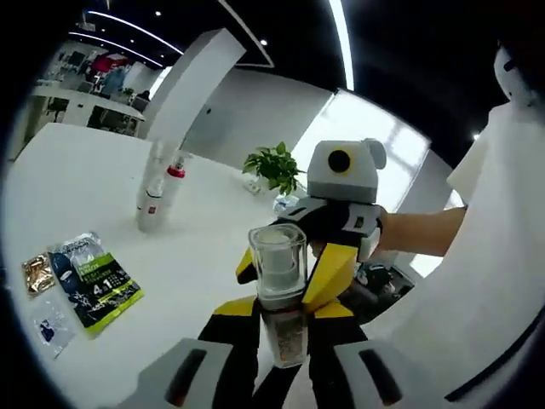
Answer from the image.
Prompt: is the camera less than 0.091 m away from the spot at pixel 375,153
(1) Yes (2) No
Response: 2

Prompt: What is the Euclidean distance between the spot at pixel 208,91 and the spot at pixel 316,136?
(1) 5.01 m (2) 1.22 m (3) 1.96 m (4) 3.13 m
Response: 3

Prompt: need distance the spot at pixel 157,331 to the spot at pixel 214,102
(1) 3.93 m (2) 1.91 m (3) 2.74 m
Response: 1

